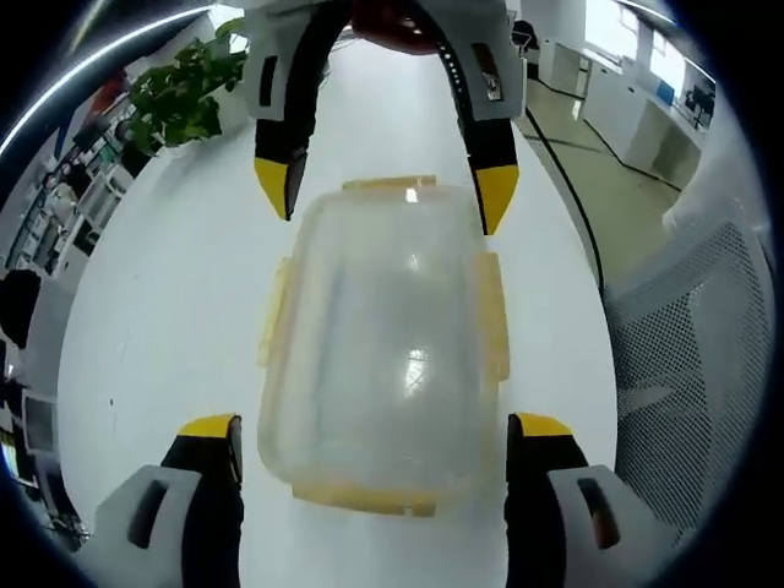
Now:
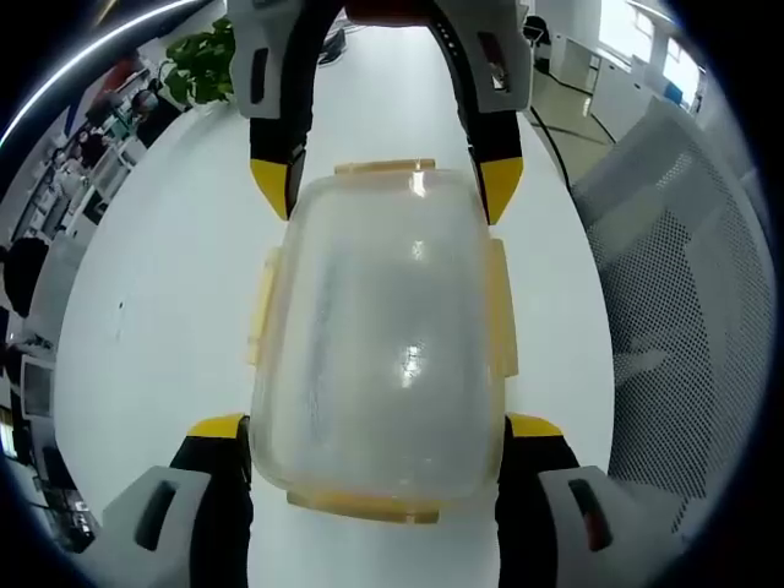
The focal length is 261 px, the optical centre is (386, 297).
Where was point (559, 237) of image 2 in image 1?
[583, 377]
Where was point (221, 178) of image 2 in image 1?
[190, 265]
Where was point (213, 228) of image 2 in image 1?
[189, 344]
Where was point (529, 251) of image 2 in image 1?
[549, 406]
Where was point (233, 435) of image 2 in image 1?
on the gripper
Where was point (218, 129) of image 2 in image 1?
[190, 181]
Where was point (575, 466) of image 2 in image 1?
on the gripper
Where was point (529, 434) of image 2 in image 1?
on the gripper
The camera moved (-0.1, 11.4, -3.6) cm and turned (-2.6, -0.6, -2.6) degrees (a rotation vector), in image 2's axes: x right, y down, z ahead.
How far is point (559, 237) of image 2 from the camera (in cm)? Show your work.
In image 1: (583, 377)
Lens distortion: too large to triangulate
Depth by eye ≈ 18.6 cm
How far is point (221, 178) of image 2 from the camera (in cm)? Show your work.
In image 1: (190, 265)
Lens distortion: too large to triangulate
Depth by eye ≈ 30.2 cm
